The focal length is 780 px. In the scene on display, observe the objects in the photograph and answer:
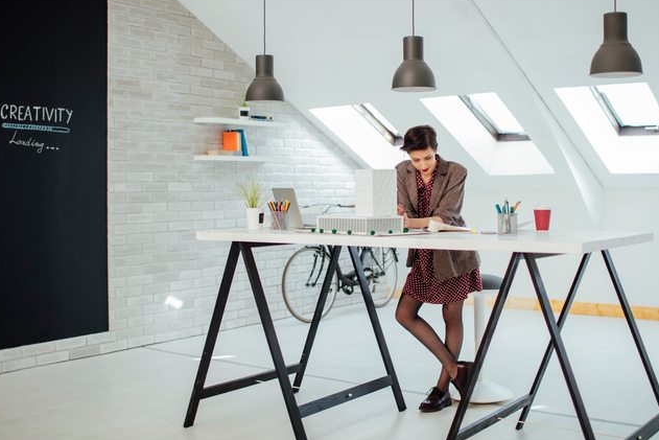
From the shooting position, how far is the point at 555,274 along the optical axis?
6.79 m

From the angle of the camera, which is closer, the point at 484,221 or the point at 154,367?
the point at 154,367

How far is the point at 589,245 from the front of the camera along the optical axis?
109 inches

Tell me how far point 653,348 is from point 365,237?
117 inches

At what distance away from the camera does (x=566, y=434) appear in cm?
348

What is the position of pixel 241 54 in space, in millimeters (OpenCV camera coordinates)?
(-715, -1348, 6349)

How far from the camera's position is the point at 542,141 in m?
5.94

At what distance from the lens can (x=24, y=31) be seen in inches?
198

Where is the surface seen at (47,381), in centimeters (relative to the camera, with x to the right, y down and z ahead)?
(-166, 95, 470)

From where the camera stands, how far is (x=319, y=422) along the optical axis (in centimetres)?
379

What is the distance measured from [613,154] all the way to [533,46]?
158cm

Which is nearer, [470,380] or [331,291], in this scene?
[470,380]

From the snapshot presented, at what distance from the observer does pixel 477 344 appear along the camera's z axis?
415cm

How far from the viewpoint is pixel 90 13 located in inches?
212

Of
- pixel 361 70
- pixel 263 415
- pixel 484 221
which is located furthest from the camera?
pixel 484 221

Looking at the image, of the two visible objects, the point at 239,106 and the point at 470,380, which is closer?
the point at 470,380

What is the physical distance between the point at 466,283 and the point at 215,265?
9.59 ft

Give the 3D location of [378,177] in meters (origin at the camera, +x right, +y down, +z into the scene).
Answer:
(0.22, -0.19, 3.41)

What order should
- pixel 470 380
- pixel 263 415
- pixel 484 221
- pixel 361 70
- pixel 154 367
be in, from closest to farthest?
1. pixel 470 380
2. pixel 263 415
3. pixel 154 367
4. pixel 361 70
5. pixel 484 221

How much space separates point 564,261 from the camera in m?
6.69

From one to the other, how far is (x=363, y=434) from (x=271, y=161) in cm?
346

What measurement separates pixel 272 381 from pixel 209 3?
2.96 m

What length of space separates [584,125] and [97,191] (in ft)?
11.9
